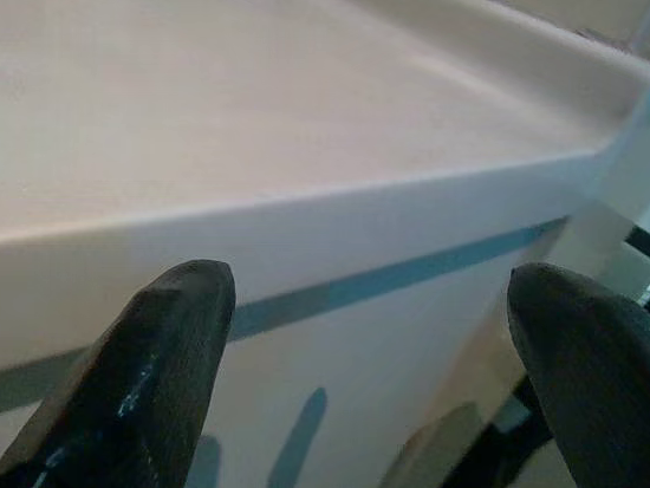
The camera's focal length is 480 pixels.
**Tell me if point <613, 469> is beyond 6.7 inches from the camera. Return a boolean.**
False

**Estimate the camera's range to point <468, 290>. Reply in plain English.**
Roughly 10.6 inches.

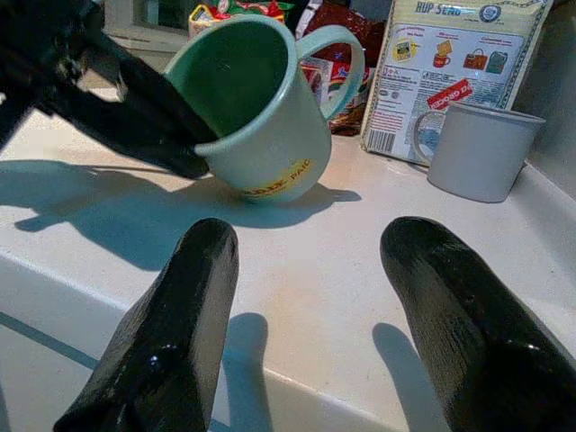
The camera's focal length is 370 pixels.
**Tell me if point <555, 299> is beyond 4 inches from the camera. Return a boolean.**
True

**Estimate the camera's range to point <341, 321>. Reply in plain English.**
Roughly 5.8 inches.

